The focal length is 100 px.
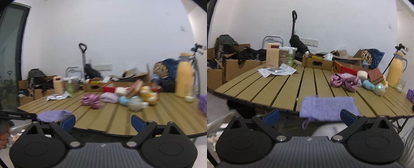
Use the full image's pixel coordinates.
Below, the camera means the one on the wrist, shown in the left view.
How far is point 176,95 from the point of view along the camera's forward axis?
1.762ft

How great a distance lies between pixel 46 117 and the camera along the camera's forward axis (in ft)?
0.985

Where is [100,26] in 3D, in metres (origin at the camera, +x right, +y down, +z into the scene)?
(-0.057, -0.987, 1.178)

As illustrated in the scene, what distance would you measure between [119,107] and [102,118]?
5.09 inches

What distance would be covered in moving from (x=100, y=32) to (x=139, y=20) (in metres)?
0.607

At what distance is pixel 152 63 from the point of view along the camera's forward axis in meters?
1.116

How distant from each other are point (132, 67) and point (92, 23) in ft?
2.981

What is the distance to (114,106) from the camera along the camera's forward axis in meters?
0.441

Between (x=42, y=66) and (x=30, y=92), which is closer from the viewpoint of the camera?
(x=30, y=92)

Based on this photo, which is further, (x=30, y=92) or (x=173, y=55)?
(x=30, y=92)

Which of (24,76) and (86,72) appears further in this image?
(24,76)

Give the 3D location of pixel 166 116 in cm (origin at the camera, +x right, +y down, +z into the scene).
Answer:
(24.0, 8.9, 30.6)

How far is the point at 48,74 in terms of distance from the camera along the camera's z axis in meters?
1.606

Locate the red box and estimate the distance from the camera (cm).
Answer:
(110, 89), 55.4 cm

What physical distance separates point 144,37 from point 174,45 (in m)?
0.457

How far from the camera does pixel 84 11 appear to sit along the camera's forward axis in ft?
3.815

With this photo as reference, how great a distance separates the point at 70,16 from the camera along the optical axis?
123.2 cm

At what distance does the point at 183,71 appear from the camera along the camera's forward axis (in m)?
0.458
